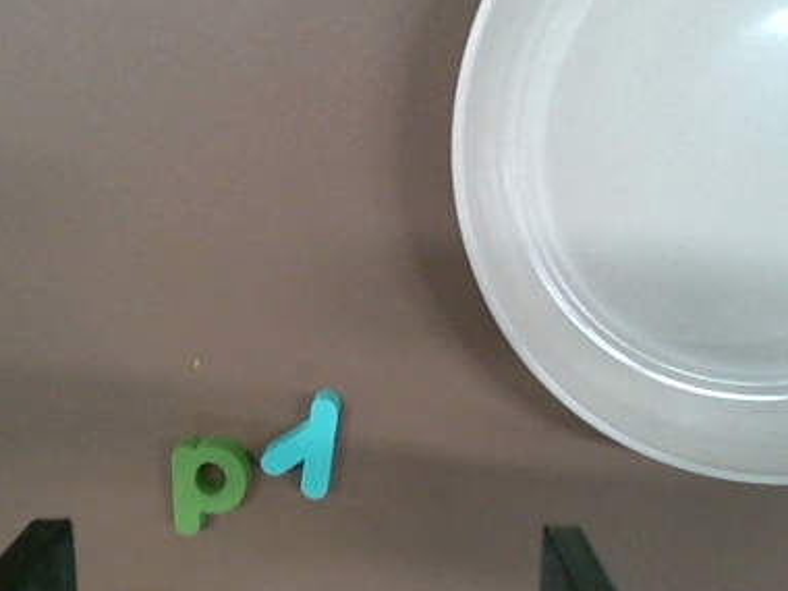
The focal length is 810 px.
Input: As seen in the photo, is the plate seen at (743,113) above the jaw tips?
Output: Yes.
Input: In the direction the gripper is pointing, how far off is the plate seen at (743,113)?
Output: Around 7.7cm.
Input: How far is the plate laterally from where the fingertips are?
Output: Right: 12.0cm.
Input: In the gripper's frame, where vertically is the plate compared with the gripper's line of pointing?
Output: Up: 9.2cm.
